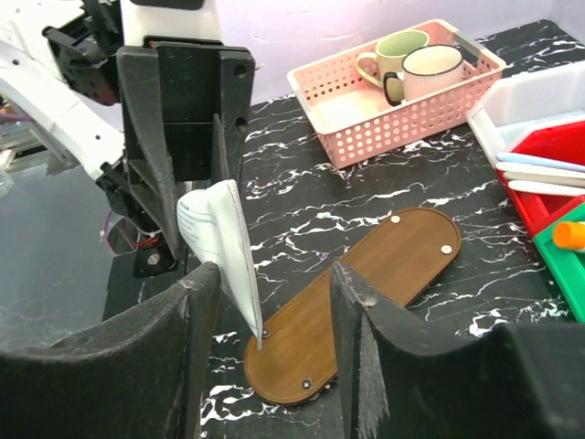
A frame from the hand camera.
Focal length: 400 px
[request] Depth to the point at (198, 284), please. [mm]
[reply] ~115 mm
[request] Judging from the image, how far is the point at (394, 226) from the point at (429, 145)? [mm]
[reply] ~190 mm
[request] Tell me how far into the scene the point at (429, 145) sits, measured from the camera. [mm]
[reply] ~620 mm
